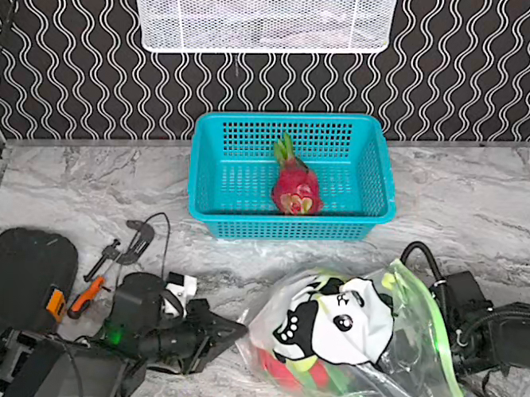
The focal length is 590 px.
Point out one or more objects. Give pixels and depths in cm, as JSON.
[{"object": "white wire mesh basket", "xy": [265, 4], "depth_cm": 105.3}]
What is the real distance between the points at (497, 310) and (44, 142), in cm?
94.6
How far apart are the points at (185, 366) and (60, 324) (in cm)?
24.6
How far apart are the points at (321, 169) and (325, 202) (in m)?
0.070
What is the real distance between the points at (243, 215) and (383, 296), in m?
0.363
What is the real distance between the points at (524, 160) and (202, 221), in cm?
67.5
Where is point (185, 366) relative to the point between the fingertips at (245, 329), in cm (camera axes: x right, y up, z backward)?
-8.6, -4.3, 4.8
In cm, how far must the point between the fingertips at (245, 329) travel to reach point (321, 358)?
15.7
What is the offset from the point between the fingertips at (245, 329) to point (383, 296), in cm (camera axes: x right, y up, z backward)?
19.6, 6.1, 6.8
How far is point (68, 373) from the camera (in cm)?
53.0
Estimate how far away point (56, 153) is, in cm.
122.1
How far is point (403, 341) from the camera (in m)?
0.793
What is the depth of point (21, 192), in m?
1.156
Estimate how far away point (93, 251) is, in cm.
106.6
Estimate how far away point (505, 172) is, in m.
1.198
